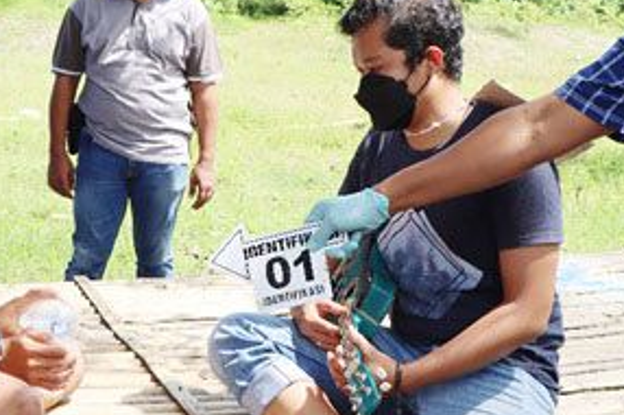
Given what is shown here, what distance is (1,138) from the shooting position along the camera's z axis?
10.3 m

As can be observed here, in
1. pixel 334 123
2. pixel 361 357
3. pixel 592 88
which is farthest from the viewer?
pixel 334 123

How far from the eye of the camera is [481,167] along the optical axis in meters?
2.88

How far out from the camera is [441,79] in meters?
3.41

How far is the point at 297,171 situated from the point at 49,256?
2.77 metres

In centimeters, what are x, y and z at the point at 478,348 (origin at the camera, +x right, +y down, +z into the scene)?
(41, 34, 326)

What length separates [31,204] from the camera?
8403 mm

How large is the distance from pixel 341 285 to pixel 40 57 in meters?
10.7

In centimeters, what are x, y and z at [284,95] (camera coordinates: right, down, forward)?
(-25, -104, 1235)

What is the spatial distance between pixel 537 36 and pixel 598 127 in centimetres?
1286

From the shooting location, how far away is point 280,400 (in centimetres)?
347

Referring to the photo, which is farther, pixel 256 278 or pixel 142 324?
pixel 142 324

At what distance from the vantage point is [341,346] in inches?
134

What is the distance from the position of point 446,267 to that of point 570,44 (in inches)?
478

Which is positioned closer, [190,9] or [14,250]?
[190,9]

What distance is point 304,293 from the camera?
11.8ft

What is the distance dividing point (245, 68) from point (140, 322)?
9.08 meters

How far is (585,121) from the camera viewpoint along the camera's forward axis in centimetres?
276

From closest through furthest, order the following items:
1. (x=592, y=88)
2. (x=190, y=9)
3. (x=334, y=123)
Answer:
(x=592, y=88) → (x=190, y=9) → (x=334, y=123)

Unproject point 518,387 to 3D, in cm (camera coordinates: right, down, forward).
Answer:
(52, 45, 336)

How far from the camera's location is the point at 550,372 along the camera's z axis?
11.5ft

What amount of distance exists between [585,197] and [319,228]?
595cm
